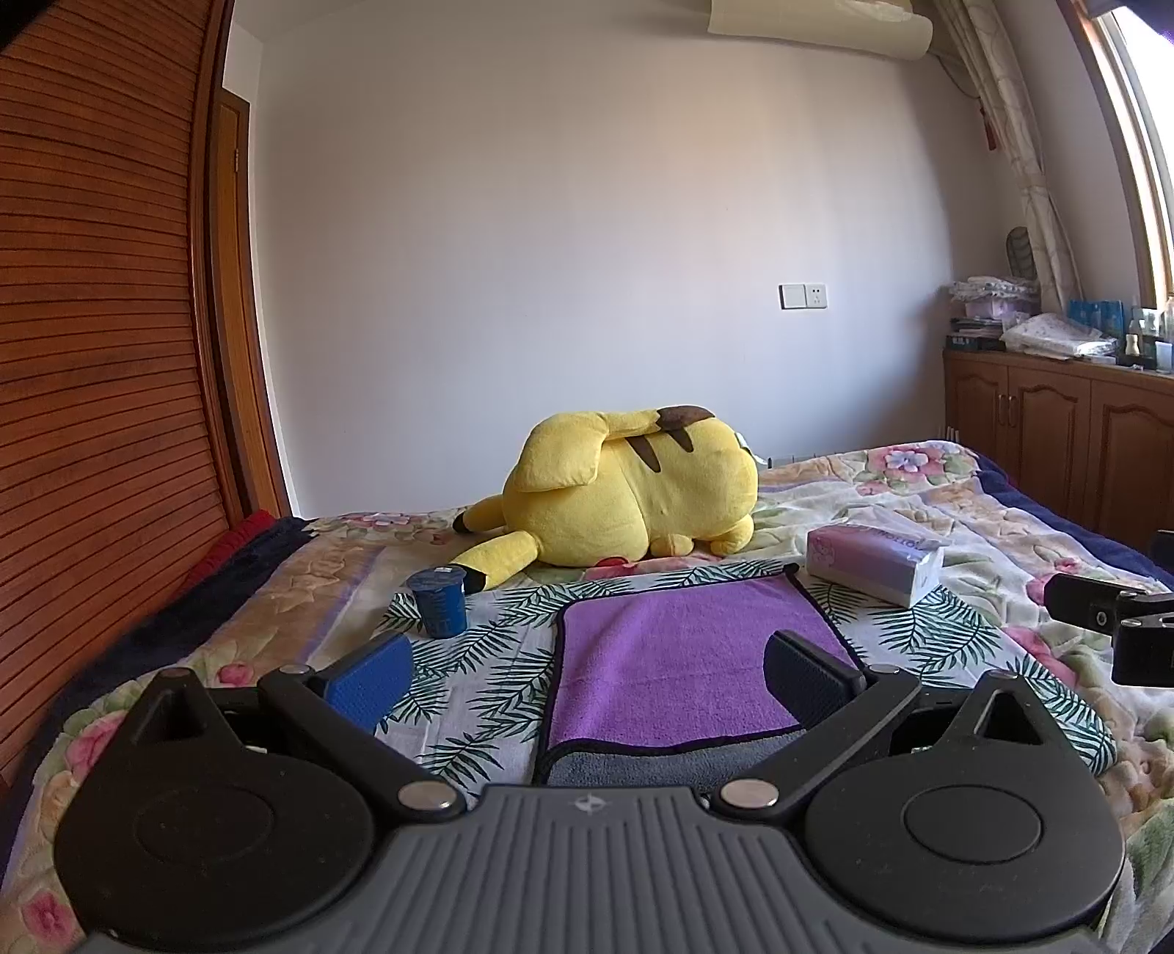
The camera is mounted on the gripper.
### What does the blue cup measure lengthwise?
0.08m

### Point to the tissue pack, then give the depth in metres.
872,561, 0.54m

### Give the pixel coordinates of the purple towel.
682,652

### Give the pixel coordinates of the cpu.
not in view

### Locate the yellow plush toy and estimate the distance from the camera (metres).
624,500, 0.76m

